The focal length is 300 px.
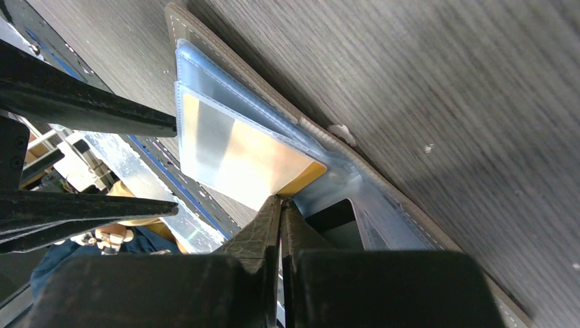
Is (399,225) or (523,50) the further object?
(399,225)

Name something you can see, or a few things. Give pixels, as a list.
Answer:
- clear sleeve [236,147]

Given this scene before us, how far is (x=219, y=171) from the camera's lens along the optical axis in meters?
0.143

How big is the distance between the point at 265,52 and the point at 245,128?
1.04 inches

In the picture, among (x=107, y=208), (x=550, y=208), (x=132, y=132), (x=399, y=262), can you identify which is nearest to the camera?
(x=399, y=262)

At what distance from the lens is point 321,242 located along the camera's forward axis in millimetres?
89

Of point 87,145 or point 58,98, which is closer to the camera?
point 58,98

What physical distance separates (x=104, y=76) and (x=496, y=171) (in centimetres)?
26.7

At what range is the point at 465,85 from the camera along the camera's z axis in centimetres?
6.1

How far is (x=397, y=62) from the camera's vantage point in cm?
6.7

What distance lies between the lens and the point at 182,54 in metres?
0.097

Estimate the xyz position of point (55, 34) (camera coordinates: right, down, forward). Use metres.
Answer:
(-0.193, -0.112, 0.245)

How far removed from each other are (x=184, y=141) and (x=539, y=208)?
0.126 meters

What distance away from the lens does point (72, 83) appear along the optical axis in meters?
0.108

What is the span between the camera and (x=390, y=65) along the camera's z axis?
69 millimetres

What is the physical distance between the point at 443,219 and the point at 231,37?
0.297ft

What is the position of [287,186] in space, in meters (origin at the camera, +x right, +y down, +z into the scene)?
(0.000, 0.008, 0.123)

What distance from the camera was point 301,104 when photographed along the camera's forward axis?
0.099 m
